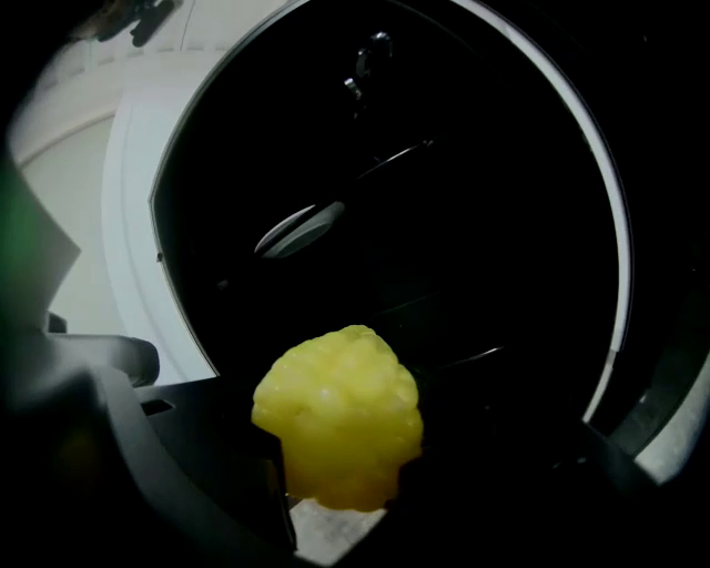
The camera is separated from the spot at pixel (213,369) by 16cm.
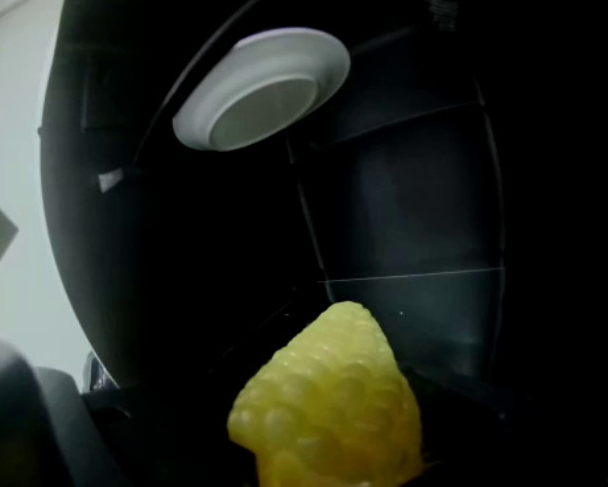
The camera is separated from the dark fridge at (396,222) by 25cm.
